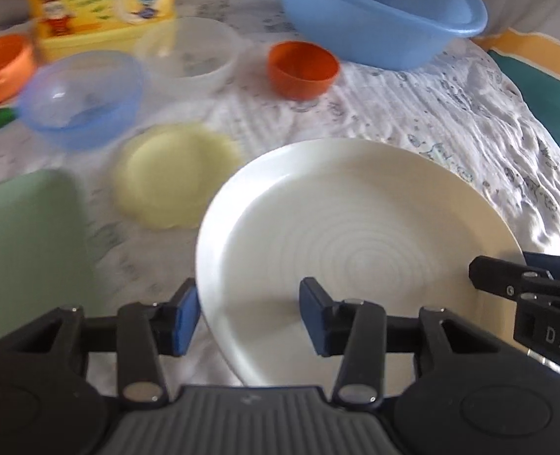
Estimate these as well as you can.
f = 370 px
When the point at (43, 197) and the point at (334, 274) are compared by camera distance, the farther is the point at (43, 197).
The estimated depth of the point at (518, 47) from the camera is 45 cm.
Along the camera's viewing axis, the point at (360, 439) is 5 cm out.
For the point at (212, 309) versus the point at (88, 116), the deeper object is the point at (88, 116).
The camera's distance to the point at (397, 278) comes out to 19 cm.
